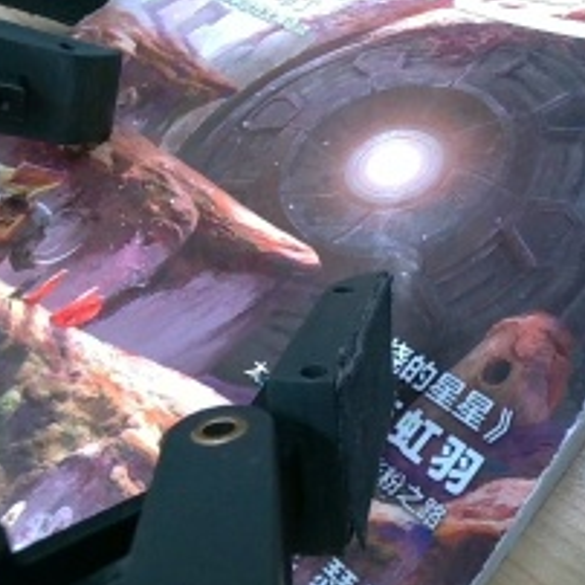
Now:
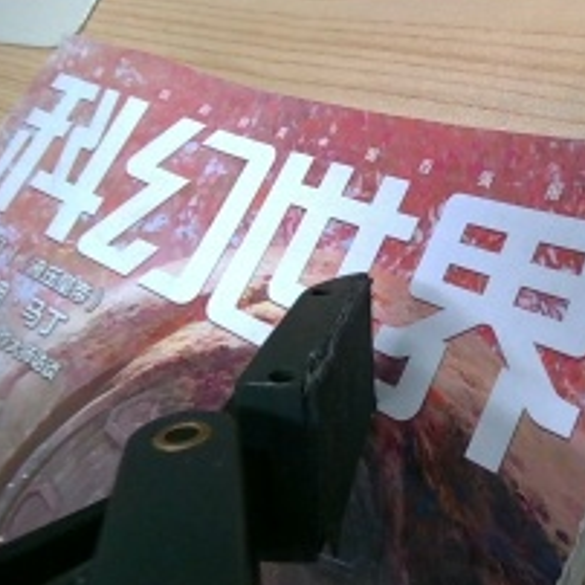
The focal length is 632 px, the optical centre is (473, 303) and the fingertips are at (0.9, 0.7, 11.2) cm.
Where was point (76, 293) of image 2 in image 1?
out of view
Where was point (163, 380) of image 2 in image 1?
[410, 39]
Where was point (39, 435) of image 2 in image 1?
[287, 66]
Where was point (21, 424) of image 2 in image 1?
[271, 59]
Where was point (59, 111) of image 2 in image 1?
out of view
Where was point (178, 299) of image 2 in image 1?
out of view
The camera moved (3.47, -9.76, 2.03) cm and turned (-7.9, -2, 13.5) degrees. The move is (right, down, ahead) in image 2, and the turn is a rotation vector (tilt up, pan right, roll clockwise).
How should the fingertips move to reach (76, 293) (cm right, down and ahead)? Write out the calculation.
In image 1: out of view, so can't triangulate
Estimated depth ≈ 14.3 cm
Right of the camera = (x - centre x) × depth / focal length = (76 - 473) × 14.3 / 632 = -9.0 cm
Down from the camera = (y - centre y) × depth / focal length = (293 - 303) × 14.3 / 632 = -0.2 cm
Offset = (right, down, depth) - fingertips = (-9.0, -0.2, 14.3) - (0.9, 0.7, 11.2) = (-9.9, -0.9, 3.1) cm
Between the fingers? no
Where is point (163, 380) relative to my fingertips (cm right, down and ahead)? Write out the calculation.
In image 1: (410, 39)
Lens distortion: small
Without the rotation = (410, 39) rotated by (7.9, 2, -13.5) degrees = (354, -46)
Shift in y = -46 - 380 = -426 px
Pixels from centre = -46 - 303 = -349 px
Depth = (focal length × move down - pixels from centre × move ahead) / shift = (632 × (-9.76) - (-349) × 2.03) / (-426) = (-6168.32 - (-708.47)) / (-426) = -5459.85 / (-426) = 12.8 cm
Right of the camera = (x - centre x) × depth / focal length = (163 - 473) × 12.8 / 632 = -6.3 cm
Down from the camera = (y - centre y) × depth / focal length = (380 - 303) × 12.8 / 632 = 1.6 cm
Offset = (right, down, depth) - fingertips = (-6.3, 1.6, 12.8) - (0.9, 0.7, 11.2) = (-7.2, 0.9, 1.6) cm
Between the fingers? no
